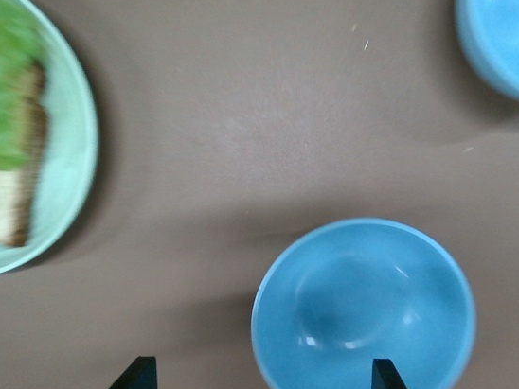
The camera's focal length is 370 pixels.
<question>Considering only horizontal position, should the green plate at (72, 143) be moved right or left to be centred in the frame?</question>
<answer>Right.</answer>
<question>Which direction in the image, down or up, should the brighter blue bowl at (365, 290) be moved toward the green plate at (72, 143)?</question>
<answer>Up.</answer>
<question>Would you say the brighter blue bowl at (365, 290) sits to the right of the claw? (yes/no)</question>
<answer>Yes.</answer>
